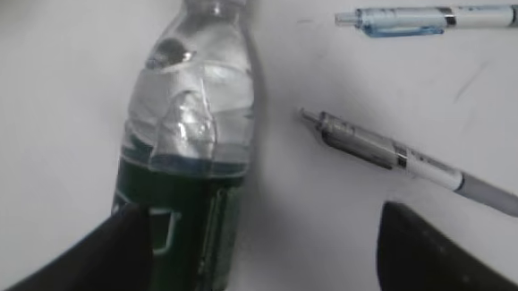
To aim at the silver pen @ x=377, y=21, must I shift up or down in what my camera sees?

Up

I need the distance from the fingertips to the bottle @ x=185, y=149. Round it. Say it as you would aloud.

Three inches

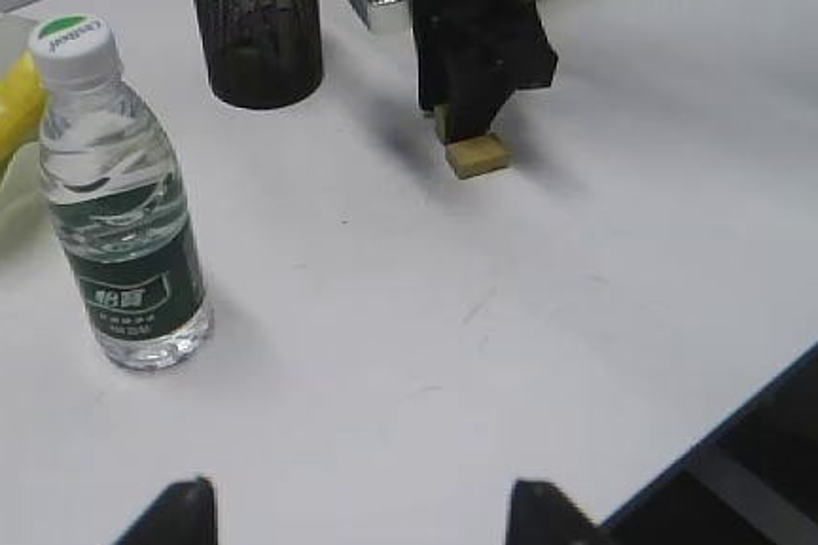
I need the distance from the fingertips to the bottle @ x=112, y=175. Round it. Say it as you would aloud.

Eleven inches

